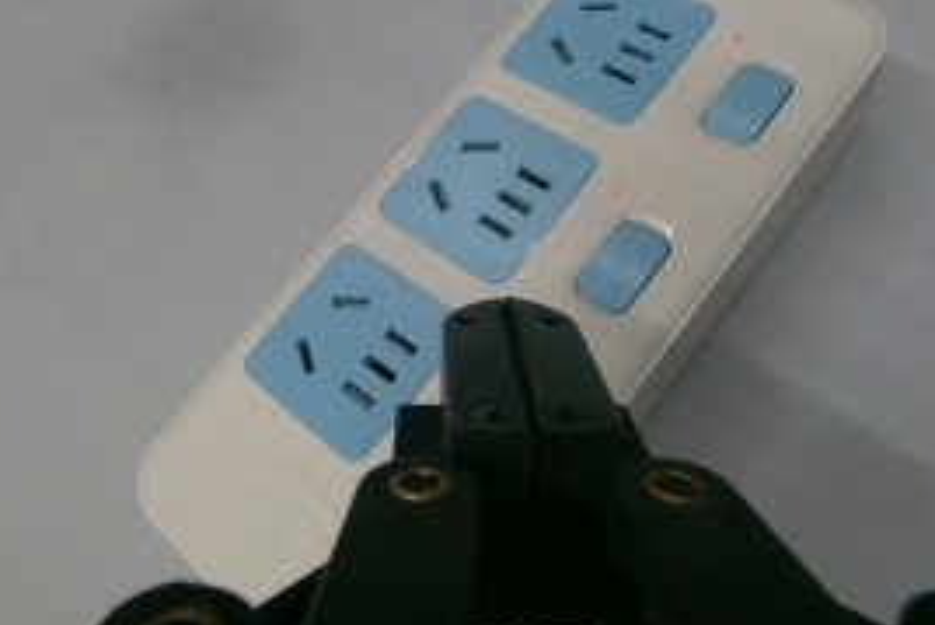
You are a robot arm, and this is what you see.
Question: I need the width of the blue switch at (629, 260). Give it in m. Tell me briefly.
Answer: Measured across, the blue switch at (629, 260) comes to 0.011 m.

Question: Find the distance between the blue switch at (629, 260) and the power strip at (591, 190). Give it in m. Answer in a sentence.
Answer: Measured point to point, the blue switch at (629, 260) and the power strip at (591, 190) are 0.017 m apart.

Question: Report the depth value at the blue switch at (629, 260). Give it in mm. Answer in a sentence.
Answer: The estimated depth of the blue switch at (629, 260) from the camera is 139 mm.

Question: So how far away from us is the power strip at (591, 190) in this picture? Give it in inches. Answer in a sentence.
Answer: Measured from the camera, the power strip at (591, 190) is 5.8 in away.

